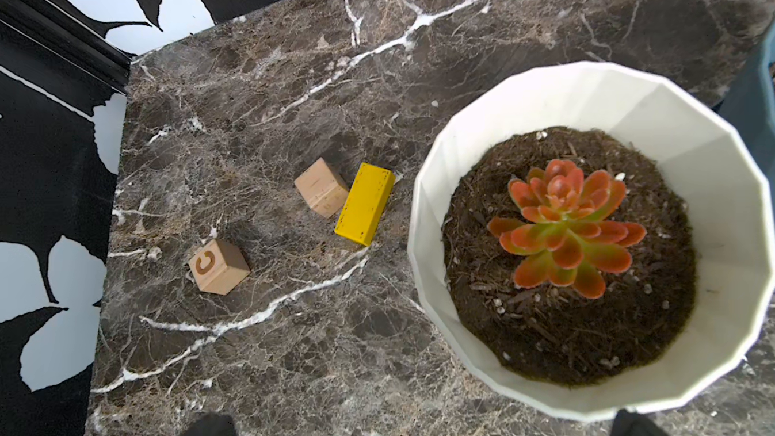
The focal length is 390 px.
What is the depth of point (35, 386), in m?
0.35
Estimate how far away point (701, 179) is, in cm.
17.1
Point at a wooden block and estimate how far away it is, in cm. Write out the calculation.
Location: (218, 265)
Edges: (202, 247), (233, 287)
Span in the image = √((233 - 202)² + (287 - 247)²) = 51 px
True span ≈ 3.9 cm
Distance from the camera = focal length · true span / span in the image = 390 · 3.9 / 51 = 29.8 cm
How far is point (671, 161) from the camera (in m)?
0.19
